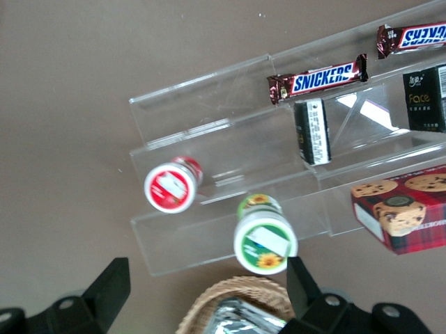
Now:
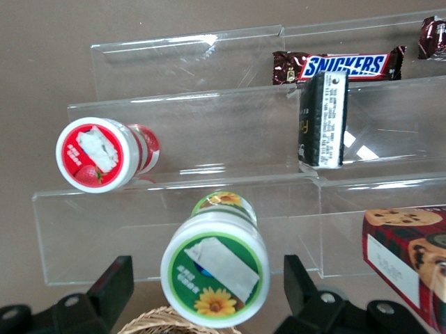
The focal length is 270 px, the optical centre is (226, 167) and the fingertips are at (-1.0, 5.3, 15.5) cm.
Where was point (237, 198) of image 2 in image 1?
[265, 197]
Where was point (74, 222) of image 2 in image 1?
[161, 232]
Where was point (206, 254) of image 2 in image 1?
[259, 236]
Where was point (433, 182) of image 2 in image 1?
[393, 159]
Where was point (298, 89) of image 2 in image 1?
[291, 108]
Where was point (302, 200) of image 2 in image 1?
[307, 188]
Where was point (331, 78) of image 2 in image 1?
[311, 105]
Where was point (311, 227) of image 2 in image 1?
[318, 205]
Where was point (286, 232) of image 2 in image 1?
[301, 211]
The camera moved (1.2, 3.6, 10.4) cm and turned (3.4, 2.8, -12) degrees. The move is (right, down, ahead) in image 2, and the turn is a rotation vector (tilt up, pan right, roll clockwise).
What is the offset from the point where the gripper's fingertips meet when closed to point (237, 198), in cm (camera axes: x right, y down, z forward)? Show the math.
In image 1: (265, 197)
Lens distortion: small
Without the rotation = (265, 197) rotated by (-3.4, -2.8, 12) degrees = (243, 219)
Shift in y = 219 - 198 = 21 px
Pixels from centre = 219 - 167 = 52 px
Depth = (focal length * move down - pixels from centre * move ahead) / shift = (270 * 3.6 - 52 * 10.4) / 21 = (972 - 540.8) / 21 = 431.2 / 21 = 20.5 cm
Right of the camera = (x - centre x) * depth / focal length = (237 - 226) * 20.5 / 270 = 0.8 cm
Down from the camera = (y - centre y) * depth / focal length = (198 - 167) * 20.5 / 270 = 2.4 cm
Offset = (right, down, depth) - fingertips = (0.8, 2.4, 20.5) - (-1.0, 5.3, 15.5) = (1.8, -2.9, 5.0) cm
If I closed now, would that point be between the fingertips? no
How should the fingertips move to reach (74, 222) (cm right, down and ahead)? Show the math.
In image 1: (161, 232)
Lens distortion: small
Without the rotation = (161, 232) rotated by (-3.4, -2.8, 12) degrees = (132, 233)
Shift in x = 132 - 74 = 58 px
Pixels from centre = 132 - 226 = -94 px
Depth = (focal length * move right - pixels from centre * move ahead) / shift = (270 * 1.2 - (-94) * 10.4) / 58 = (324 - (-977.6)) / 58 = 1301.6 / 58 = 22.4 cm
Right of the camera = (x - centre x) * depth / focal length = (74 - 226) * 22.4 / 270 = -12.6 cm
Down from the camera = (y - centre y) * depth / focal length = (222 - 167) * 22.4 / 270 = 4.6 cm
Offset = (right, down, depth) - fingertips = (-12.6, 4.6, 22.4) - (-1.0, 5.3, 15.5) = (-11.6, -0.7, 6.9) cm
If I closed now, would that point be between the fingertips? no
